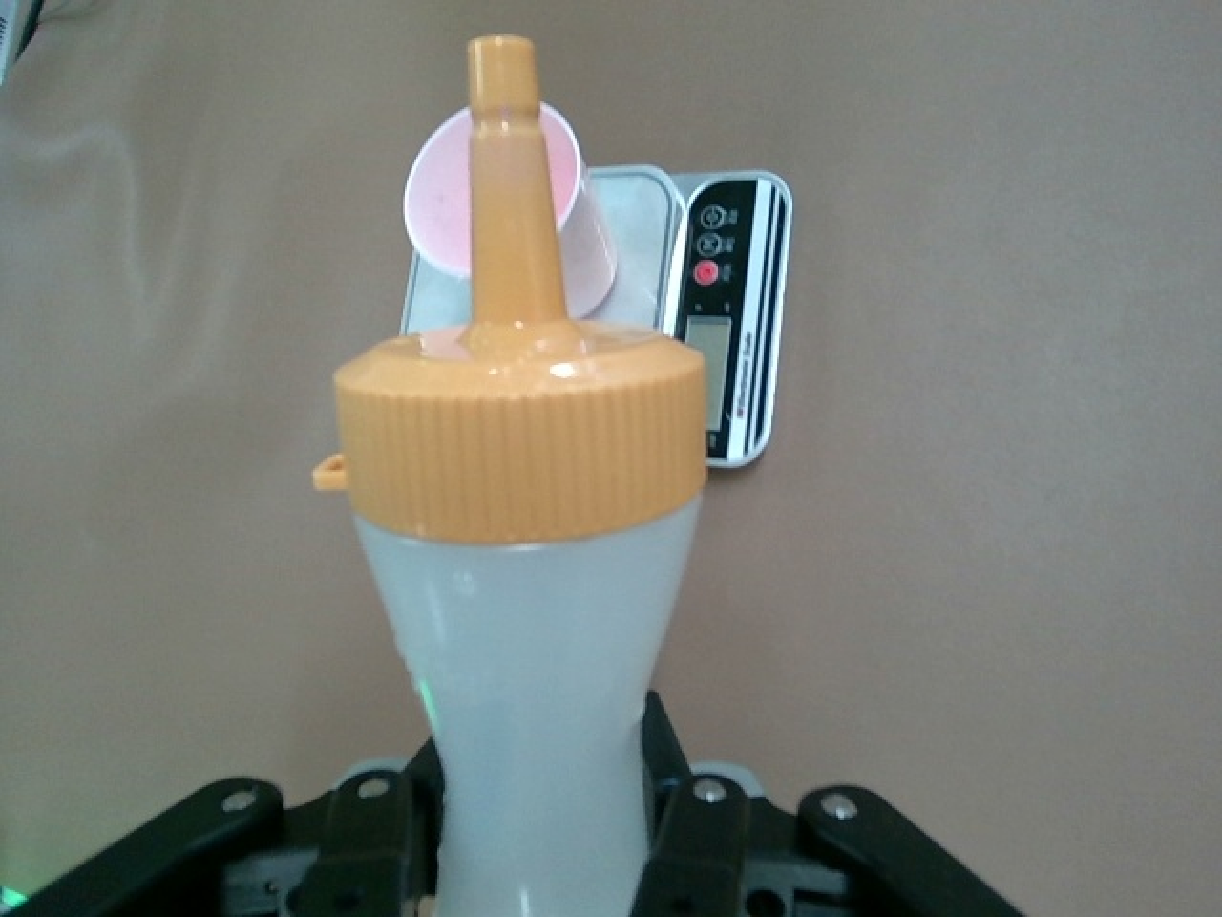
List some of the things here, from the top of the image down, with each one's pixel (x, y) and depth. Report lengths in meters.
- pink cup: [436, 203]; 0.297 m
- digital kitchen scale: [701, 258]; 0.365 m

